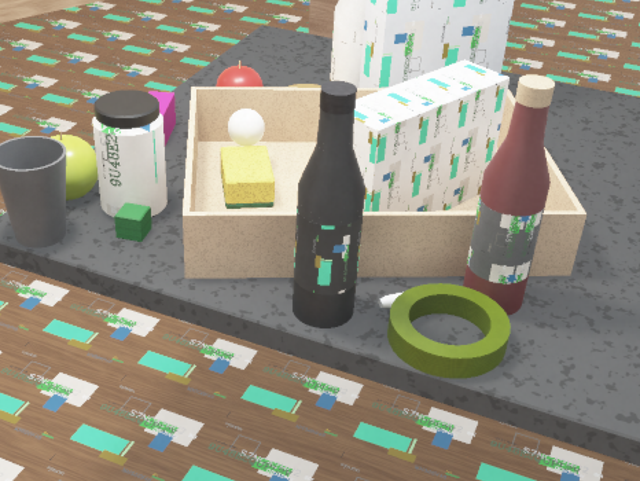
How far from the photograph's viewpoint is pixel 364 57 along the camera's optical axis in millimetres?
1157

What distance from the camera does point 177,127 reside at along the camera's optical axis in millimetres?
1180

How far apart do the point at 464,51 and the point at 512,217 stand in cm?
40.5

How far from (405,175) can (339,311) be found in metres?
0.183

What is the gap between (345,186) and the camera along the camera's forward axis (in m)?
0.768

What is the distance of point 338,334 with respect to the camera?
83.9cm

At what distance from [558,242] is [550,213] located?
0.120 feet

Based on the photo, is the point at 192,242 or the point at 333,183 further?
the point at 192,242

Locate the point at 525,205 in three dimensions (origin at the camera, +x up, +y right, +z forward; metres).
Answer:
(0.031, 0.183, 0.806)

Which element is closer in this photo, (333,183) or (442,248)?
(333,183)

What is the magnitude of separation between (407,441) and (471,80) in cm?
78.5

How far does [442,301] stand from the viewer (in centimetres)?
86.6

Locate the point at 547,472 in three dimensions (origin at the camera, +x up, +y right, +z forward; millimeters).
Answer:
(-396, 388, 1527)

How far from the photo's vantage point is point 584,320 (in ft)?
2.880

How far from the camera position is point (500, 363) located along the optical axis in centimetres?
81.8

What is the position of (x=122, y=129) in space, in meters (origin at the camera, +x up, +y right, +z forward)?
(0.114, -0.204, 0.919)

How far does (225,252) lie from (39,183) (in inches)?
7.80

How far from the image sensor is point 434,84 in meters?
0.971

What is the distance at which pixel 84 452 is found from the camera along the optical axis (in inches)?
59.01

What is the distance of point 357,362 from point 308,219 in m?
0.144
